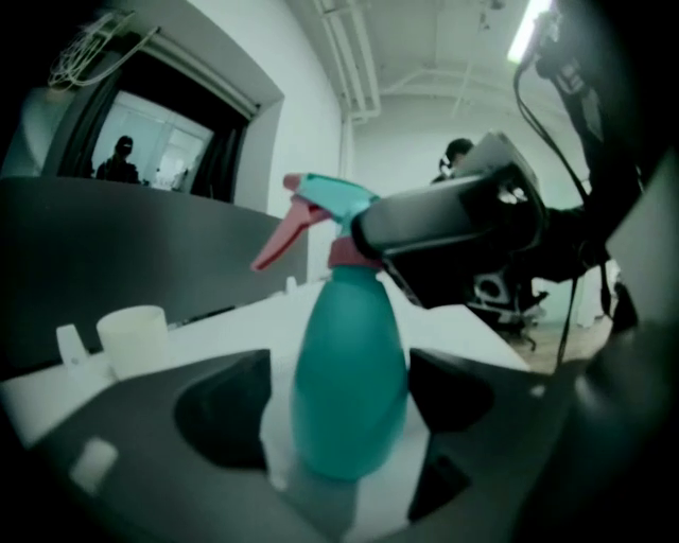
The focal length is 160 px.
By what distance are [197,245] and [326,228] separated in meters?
1.165

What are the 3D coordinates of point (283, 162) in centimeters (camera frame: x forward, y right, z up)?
(68.9, -28.8, 54.7)

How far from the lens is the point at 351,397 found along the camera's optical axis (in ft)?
0.199

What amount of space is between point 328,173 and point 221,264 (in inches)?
51.44

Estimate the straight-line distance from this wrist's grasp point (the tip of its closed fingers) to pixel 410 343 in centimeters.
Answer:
18.0

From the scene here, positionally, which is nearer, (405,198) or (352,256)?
(405,198)

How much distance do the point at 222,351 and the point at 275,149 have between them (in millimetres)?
824

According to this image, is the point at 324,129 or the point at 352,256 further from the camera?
the point at 324,129

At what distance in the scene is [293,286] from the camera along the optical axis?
52.6cm

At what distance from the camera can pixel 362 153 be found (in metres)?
1.816

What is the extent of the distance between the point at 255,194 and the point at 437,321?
0.843 m

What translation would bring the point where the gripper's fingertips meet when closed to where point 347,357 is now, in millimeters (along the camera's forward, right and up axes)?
(-45, -5, 15)

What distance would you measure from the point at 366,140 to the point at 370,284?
8.071ft

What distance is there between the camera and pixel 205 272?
0.868 feet

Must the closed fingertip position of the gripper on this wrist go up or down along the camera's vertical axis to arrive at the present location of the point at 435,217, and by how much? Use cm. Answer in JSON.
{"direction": "up", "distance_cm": 8.2}

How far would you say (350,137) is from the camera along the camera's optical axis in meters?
1.618

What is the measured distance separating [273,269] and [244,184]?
0.554 metres

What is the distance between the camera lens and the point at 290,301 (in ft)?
1.479

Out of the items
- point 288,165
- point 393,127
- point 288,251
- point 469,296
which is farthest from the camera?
point 393,127

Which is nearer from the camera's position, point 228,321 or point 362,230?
point 362,230

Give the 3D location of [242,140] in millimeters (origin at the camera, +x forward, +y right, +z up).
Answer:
(646, -540, 718)

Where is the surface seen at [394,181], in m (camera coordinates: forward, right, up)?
(1.752, 0.648, 1.094)

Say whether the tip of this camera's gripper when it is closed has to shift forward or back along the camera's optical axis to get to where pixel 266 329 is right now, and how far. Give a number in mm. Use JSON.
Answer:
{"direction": "forward", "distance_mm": 173}

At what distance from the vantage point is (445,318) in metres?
0.340

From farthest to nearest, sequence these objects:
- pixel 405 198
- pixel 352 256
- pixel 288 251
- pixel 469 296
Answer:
1. pixel 288 251
2. pixel 469 296
3. pixel 352 256
4. pixel 405 198

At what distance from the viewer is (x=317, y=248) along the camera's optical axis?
3.960ft

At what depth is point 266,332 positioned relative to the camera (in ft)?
0.887
